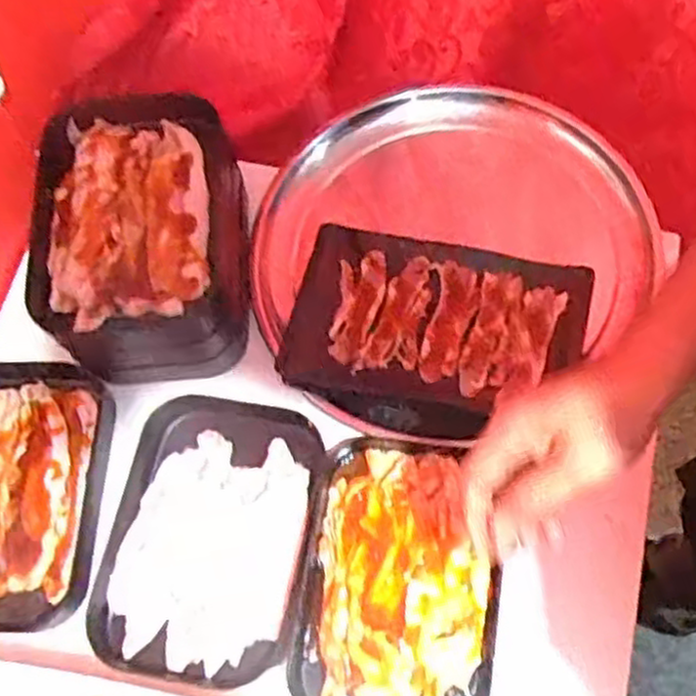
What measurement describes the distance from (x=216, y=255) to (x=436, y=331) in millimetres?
198

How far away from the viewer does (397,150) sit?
78.6 cm

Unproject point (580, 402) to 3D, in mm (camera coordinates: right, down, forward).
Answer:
(130, 31, 421)

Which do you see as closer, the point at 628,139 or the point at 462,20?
the point at 462,20

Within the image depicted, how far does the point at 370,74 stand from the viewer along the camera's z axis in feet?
2.90

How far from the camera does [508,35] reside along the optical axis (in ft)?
2.78

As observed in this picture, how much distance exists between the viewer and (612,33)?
0.85 metres

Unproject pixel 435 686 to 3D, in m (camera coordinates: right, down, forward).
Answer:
(0.066, 0.256, 0.562)

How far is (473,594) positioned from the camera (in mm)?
577

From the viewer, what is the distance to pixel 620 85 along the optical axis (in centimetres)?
91.2

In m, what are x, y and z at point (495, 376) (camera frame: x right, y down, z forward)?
(0.121, 0.024, 0.626)

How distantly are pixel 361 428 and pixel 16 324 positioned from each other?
1.046ft

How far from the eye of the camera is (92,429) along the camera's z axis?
2.255 ft

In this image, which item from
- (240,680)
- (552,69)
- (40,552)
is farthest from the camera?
(552,69)

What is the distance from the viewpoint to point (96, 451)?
688mm

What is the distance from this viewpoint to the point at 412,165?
0.81m

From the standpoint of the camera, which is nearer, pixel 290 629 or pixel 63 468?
pixel 290 629

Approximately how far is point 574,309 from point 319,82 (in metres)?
0.41

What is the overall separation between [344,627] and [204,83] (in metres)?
0.62

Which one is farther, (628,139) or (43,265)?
(628,139)

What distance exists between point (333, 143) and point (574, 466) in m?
0.45

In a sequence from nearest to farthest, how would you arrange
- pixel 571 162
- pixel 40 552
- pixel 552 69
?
pixel 40 552
pixel 571 162
pixel 552 69

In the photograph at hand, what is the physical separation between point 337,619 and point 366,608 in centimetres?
2.4
